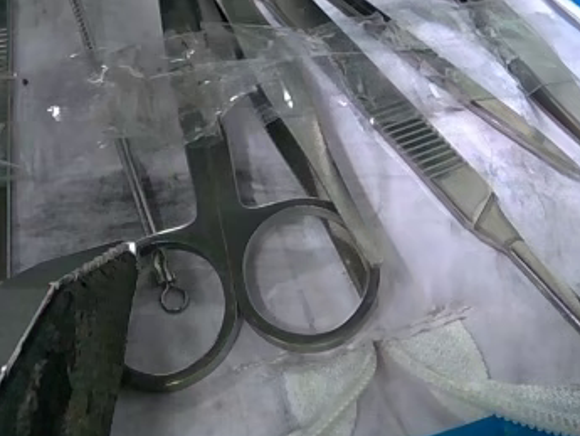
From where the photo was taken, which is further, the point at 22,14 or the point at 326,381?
the point at 22,14

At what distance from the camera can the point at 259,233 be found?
0.10m

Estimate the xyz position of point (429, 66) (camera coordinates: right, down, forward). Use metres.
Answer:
(0.029, -0.031, 0.136)

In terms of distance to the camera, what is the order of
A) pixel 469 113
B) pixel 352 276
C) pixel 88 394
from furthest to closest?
pixel 469 113
pixel 352 276
pixel 88 394

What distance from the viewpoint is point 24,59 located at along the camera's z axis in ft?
0.45

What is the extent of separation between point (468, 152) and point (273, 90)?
0.04 m

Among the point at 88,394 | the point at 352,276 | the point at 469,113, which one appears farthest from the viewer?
the point at 469,113

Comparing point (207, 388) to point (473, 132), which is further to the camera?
point (473, 132)

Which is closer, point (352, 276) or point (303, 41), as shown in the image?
point (352, 276)

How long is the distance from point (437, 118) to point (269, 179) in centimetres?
3.5

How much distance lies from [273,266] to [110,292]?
27mm

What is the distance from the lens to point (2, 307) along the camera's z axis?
0.07 m

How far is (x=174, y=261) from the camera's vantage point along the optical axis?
0.10 meters

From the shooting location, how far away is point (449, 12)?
0.496ft

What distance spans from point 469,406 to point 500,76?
0.244 ft

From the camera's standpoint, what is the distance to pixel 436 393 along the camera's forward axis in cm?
8.7

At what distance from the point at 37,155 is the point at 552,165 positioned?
0.09m

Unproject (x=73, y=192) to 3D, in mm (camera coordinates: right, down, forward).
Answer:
(-37, -4, 112)

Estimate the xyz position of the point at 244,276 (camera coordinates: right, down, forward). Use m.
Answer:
(-0.007, 0.009, 0.098)

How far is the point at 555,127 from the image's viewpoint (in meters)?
0.12

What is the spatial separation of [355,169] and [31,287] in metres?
0.06

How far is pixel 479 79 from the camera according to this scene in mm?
133

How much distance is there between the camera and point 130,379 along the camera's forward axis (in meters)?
0.09
